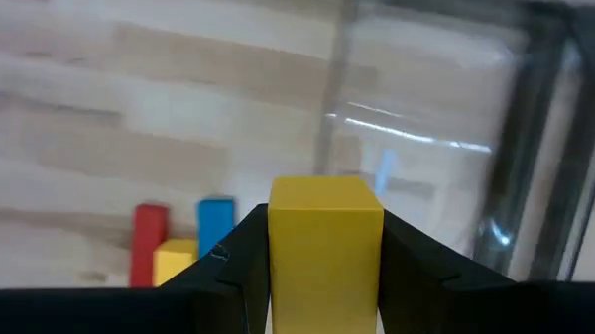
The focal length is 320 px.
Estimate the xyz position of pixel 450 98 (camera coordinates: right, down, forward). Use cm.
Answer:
(12.6, -5.6, 26.5)

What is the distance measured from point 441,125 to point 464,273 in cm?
22.9

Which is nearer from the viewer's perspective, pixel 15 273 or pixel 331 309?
pixel 331 309

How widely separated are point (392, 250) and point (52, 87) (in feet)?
1.010

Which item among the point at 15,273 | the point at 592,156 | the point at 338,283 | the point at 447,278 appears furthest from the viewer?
the point at 15,273

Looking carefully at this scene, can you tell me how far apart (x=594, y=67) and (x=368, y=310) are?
0.940 feet

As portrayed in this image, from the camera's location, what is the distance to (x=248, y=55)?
262mm

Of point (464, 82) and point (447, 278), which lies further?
point (464, 82)

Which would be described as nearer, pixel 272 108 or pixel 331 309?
pixel 331 309

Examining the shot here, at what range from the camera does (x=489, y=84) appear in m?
0.263

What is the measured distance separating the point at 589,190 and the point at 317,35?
0.254m

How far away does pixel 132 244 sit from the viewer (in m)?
0.281

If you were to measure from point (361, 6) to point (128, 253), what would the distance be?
288mm

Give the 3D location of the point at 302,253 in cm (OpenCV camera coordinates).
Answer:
(0.2, 2.3, 8.8)

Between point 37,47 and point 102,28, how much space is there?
2.28 inches

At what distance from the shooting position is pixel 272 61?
26.3 cm

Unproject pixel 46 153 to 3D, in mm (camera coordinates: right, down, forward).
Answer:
(-216, -12, 272)

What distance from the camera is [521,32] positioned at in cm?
25.2

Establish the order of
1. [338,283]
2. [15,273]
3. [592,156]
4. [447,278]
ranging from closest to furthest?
[447,278] < [338,283] < [592,156] < [15,273]

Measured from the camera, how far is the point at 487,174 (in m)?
0.270

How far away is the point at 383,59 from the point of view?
261mm

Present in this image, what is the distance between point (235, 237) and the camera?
0.258 ft

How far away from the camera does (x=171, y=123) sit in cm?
26.9
